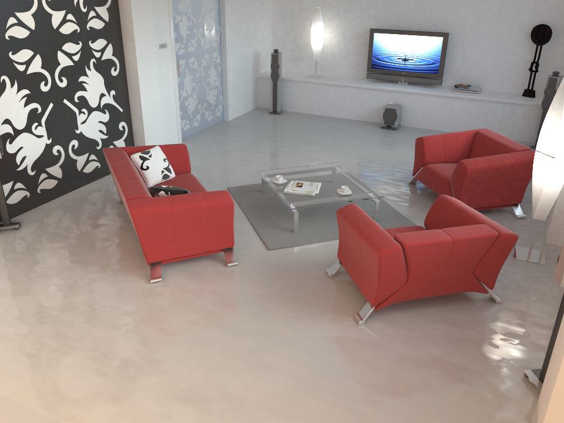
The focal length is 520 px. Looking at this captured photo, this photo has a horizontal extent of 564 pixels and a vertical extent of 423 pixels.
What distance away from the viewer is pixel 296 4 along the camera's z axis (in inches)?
391

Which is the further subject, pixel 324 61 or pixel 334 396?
pixel 324 61

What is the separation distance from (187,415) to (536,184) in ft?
12.0

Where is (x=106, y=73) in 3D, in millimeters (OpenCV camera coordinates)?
(-2214, -1739, 6570)

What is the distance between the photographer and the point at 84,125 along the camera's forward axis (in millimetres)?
6398

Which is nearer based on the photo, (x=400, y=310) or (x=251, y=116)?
(x=400, y=310)

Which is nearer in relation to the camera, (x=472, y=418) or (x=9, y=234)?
(x=472, y=418)

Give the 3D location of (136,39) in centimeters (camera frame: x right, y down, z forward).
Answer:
(-186, -219, 664)

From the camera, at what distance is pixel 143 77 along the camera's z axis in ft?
22.6

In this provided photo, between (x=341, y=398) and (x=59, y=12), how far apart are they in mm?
5049

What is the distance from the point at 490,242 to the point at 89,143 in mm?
4885

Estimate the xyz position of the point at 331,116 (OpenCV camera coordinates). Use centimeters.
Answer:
(92, -179, 984)

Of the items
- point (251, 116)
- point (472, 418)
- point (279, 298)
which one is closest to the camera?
point (472, 418)

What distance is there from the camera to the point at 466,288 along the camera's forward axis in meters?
4.21

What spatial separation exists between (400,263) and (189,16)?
5.84 m

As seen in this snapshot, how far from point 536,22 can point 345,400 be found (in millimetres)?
7499

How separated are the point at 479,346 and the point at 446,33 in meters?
6.46

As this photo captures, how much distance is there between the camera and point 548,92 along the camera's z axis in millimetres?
7812

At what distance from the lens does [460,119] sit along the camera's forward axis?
8847 mm

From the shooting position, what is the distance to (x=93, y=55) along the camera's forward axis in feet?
20.7

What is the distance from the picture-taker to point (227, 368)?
142 inches

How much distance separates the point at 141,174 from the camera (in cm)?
556

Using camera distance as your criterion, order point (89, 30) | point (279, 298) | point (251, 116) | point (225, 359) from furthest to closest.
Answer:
point (251, 116) > point (89, 30) > point (279, 298) > point (225, 359)
